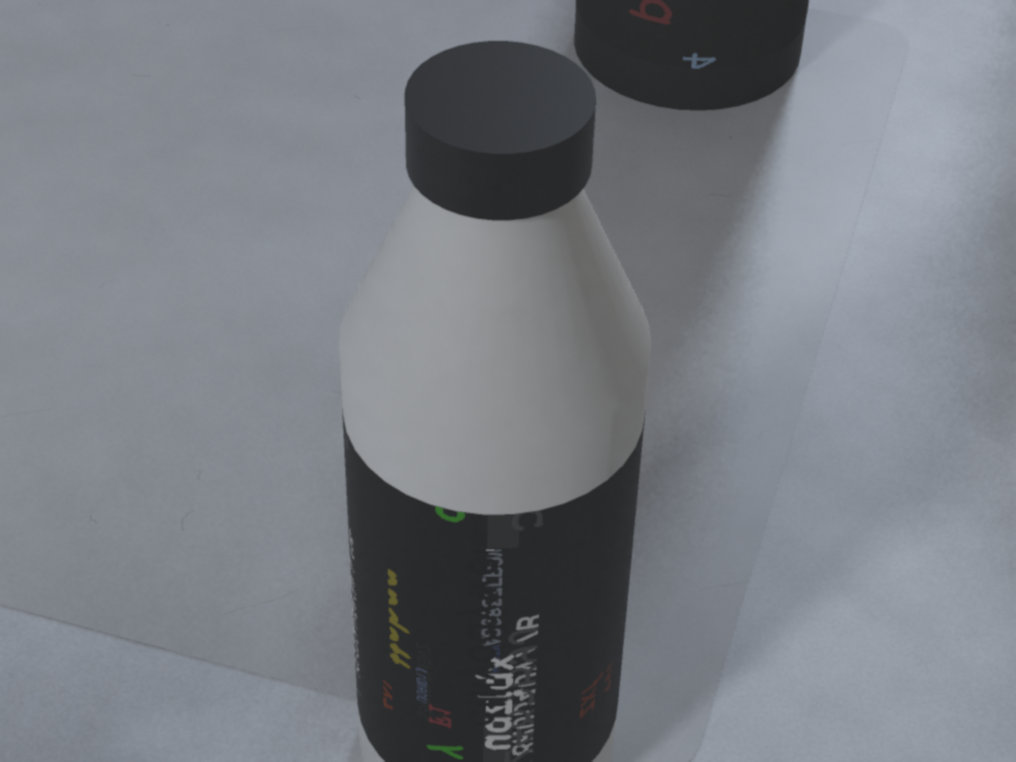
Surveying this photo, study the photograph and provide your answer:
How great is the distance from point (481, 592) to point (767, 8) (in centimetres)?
27.4

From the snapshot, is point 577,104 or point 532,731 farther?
point 532,731

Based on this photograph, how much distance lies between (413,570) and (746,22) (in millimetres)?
270

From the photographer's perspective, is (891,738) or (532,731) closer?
(532,731)

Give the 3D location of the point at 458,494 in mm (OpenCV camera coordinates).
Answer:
(-8, 19, 341)

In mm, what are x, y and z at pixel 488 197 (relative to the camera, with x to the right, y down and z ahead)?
(-3, -28, 312)

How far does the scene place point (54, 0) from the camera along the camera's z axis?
0.631 meters

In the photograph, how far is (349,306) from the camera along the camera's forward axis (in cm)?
35.1

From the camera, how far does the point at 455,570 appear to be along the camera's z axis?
1.163ft

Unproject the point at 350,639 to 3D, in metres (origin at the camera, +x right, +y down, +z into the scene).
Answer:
(-0.035, 0.057, 0.450)

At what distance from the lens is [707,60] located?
0.583 m

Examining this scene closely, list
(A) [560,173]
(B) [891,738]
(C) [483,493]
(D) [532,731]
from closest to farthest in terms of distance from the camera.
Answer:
(A) [560,173] → (C) [483,493] → (D) [532,731] → (B) [891,738]

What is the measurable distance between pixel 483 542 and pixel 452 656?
0.033 m

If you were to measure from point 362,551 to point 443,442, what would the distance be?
0.046 metres

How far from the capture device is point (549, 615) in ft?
1.198

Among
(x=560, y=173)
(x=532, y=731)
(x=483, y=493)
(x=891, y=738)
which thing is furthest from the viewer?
(x=891, y=738)

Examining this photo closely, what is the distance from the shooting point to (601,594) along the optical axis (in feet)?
1.221

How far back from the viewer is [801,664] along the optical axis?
17.64 inches

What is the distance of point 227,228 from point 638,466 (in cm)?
22.0

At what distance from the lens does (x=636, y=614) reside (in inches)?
17.99

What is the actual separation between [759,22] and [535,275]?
279mm

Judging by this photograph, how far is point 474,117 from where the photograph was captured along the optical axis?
1.025 ft

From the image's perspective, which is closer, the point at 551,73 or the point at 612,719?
the point at 551,73
